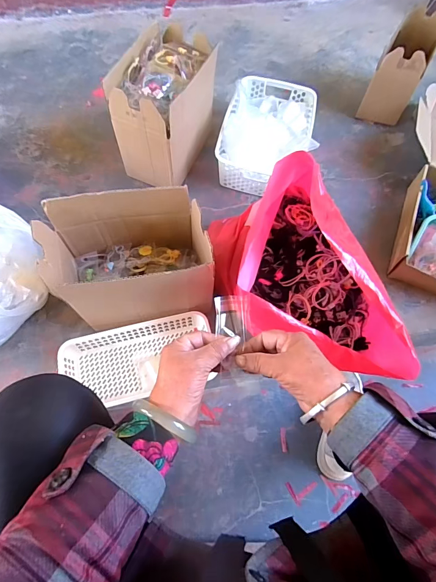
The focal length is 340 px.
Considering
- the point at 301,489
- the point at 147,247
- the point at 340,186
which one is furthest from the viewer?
the point at 340,186

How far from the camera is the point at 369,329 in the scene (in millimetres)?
581

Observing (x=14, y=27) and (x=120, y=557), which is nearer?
(x=120, y=557)

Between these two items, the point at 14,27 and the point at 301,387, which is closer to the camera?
the point at 301,387

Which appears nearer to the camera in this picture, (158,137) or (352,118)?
(158,137)

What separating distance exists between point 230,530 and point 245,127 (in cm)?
87.7

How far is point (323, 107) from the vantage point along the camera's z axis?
37.59 inches

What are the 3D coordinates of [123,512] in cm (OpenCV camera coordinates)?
(-8.0, 18.7, 28.7)

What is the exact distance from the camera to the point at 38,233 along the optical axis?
488 millimetres

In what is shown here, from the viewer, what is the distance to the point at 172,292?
0.551 m

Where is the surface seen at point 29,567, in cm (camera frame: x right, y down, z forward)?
(-14.1, 20.7, 25.5)

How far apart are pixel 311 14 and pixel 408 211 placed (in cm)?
86.9

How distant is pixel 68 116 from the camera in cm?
89.5

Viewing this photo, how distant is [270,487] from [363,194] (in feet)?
2.314

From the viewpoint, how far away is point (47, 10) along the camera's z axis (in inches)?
41.67

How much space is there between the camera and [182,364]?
0.350m

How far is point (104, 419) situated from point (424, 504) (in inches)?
13.54

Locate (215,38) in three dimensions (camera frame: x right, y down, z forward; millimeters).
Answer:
(-7, -798, 1072)

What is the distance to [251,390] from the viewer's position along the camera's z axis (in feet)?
2.603

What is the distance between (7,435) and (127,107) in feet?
1.856

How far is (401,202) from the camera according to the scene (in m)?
0.850

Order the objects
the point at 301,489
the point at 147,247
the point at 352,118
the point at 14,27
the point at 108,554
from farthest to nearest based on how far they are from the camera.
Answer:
the point at 14,27 > the point at 352,118 > the point at 301,489 > the point at 147,247 > the point at 108,554

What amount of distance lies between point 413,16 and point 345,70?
8.05 inches
